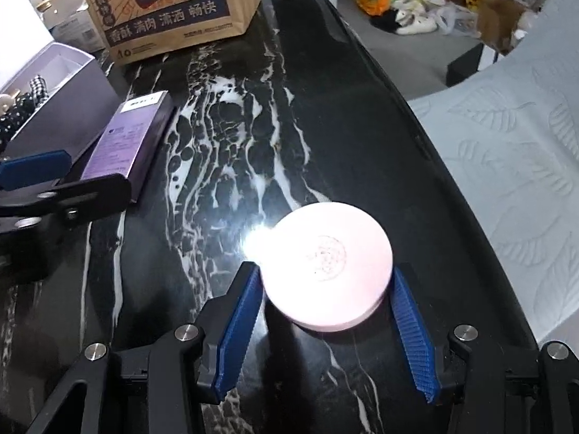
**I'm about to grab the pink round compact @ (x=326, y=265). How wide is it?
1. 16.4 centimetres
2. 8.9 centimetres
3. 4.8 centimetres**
3

